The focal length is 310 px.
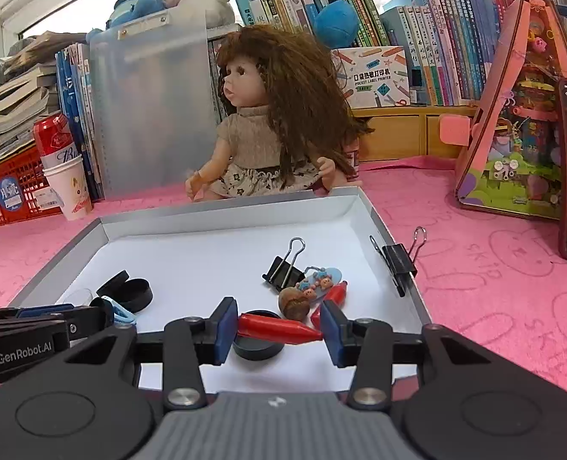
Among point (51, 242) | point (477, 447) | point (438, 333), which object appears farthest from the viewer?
point (51, 242)

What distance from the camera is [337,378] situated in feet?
0.531

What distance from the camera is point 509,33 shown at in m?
0.221

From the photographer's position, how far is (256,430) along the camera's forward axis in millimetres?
47

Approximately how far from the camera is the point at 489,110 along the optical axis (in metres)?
0.260

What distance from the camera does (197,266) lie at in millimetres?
280

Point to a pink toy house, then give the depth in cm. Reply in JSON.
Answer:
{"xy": [525, 128], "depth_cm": 25.5}

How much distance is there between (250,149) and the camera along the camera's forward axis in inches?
15.72

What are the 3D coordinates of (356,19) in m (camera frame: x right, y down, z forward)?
(0.114, -0.325, 0.404)

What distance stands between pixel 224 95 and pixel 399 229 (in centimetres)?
28.3

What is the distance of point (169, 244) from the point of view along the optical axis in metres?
0.321

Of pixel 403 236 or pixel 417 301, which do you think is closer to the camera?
pixel 417 301

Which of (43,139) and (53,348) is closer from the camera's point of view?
(53,348)

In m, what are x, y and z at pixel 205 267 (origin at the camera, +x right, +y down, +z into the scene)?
(-0.069, 0.034, 0.277)

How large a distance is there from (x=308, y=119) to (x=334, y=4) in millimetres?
234

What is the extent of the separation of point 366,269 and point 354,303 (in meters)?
0.041

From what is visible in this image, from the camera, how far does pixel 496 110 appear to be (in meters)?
0.254

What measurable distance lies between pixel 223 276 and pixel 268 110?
0.219 m
